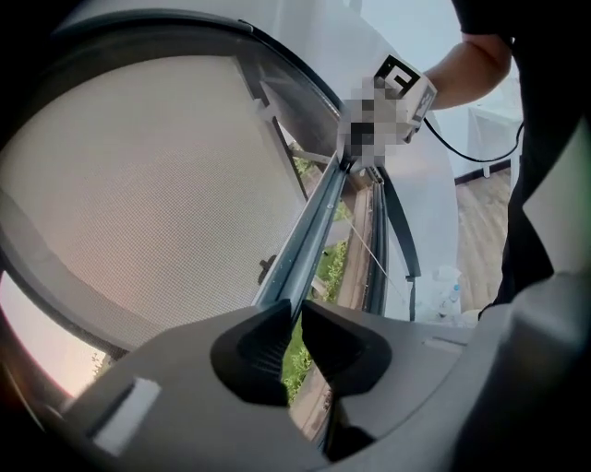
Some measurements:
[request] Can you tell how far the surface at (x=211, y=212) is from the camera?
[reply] approximately 329mm
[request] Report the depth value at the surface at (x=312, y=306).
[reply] approximately 90mm
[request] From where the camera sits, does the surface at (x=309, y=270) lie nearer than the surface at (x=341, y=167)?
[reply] yes
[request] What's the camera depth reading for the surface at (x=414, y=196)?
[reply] approximately 496mm
